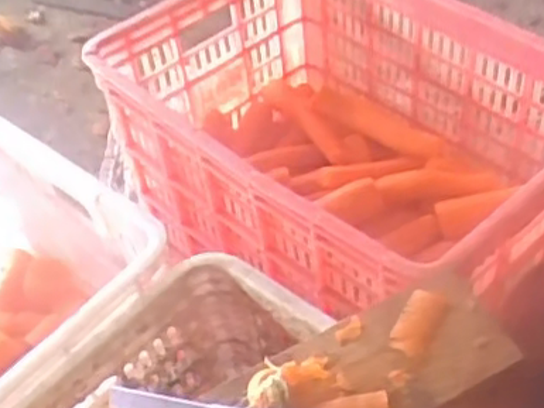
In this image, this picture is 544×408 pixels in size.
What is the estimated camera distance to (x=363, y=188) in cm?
98.1

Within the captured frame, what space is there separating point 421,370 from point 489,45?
45.8cm

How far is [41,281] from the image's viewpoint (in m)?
1.017

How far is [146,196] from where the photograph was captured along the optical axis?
41.75 inches

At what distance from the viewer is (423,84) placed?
1038mm

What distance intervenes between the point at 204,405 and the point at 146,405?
0.144 feet

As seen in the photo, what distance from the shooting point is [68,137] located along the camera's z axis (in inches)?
53.85

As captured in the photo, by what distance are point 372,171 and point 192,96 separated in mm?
256

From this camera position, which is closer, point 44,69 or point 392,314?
point 392,314

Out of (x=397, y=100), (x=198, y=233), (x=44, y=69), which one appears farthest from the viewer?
(x=44, y=69)

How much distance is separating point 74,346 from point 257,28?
0.590 m

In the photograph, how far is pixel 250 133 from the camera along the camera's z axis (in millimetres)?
1130

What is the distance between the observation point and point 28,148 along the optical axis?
32.18 inches

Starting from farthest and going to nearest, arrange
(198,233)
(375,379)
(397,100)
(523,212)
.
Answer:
(397,100) → (198,233) → (523,212) → (375,379)

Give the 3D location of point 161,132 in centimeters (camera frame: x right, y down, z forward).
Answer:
(-11.7, -7.7, 88.7)

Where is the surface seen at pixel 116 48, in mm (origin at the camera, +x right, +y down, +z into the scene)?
(-175, -175, 944)

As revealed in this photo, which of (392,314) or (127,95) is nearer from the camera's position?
(392,314)

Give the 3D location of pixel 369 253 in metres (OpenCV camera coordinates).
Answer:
(0.082, 0.041, 0.674)

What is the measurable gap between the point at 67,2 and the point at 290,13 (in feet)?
2.045

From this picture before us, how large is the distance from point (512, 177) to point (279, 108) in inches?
13.67

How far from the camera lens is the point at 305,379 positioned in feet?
1.884

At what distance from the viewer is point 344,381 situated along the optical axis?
1.892ft

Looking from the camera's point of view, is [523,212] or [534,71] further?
[534,71]
